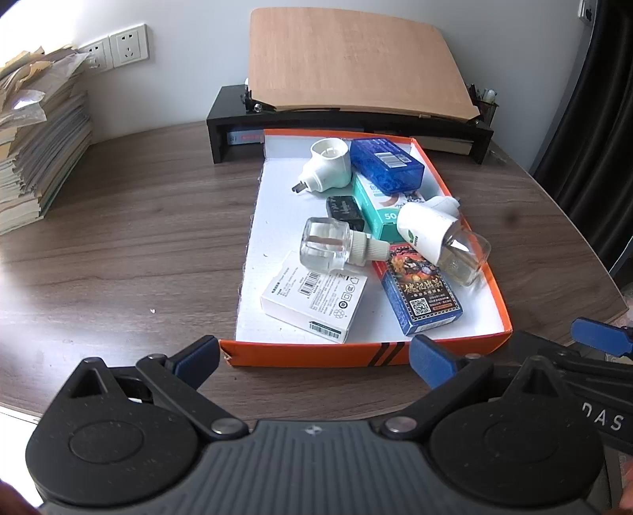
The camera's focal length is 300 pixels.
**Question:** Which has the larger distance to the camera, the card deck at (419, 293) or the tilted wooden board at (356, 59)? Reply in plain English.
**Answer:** I think the tilted wooden board.

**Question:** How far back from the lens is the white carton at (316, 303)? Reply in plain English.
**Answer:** Around 235 mm.

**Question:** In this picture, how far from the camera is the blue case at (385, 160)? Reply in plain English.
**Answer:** Estimated at 319 mm.

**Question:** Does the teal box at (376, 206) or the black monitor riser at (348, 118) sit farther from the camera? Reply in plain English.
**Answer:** The black monitor riser is farther.

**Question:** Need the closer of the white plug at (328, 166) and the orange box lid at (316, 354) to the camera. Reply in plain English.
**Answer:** The orange box lid sits closer.

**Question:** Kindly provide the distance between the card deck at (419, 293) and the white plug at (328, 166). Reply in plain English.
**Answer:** It comes to 185 mm.

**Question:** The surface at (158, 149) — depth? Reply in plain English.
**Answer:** The surface at (158, 149) sits about 463 mm away.

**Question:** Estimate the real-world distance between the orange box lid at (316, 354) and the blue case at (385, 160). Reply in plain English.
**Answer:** It's about 234 mm.

